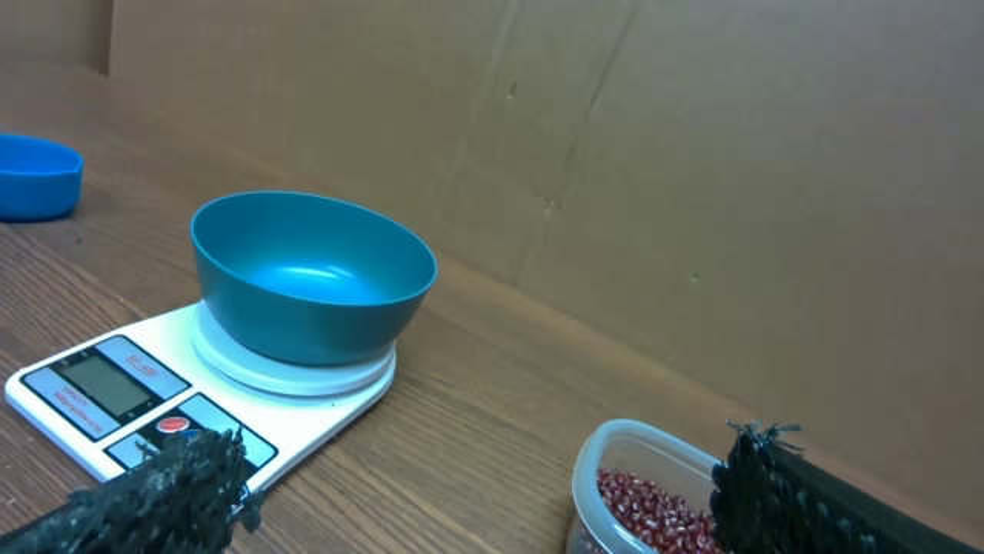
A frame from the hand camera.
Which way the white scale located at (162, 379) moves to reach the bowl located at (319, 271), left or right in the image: right.
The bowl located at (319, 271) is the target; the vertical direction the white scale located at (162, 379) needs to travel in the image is up.
